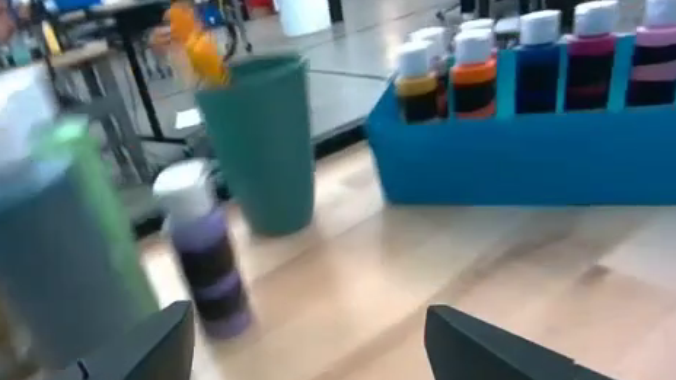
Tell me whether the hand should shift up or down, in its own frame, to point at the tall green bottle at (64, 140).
up

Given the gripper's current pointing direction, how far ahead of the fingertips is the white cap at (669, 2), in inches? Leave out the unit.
11.4

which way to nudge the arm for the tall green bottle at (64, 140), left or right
left

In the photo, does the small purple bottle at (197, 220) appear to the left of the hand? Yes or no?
Yes

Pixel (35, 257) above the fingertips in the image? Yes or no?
Yes

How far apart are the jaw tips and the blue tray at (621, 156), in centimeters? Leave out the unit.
28.1

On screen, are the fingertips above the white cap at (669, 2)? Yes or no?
No

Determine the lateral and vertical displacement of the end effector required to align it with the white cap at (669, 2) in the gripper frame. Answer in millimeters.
right 285 and up 103

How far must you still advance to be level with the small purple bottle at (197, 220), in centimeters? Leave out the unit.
13.8

